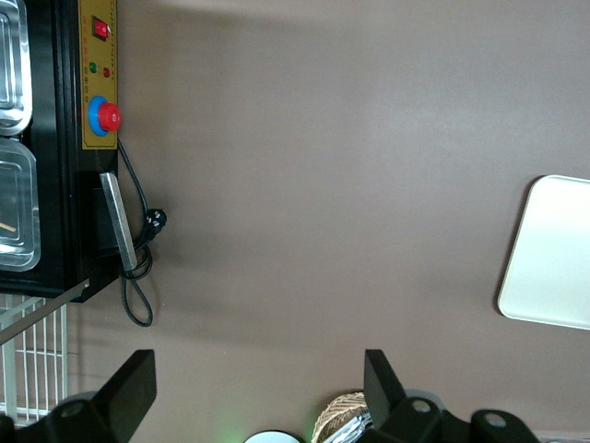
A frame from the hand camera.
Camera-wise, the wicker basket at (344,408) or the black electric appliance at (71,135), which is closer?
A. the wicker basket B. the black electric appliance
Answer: B
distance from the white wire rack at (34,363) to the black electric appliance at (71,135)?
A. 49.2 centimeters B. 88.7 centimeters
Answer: A
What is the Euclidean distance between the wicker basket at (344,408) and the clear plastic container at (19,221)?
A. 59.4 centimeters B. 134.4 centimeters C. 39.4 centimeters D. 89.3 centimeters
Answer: A
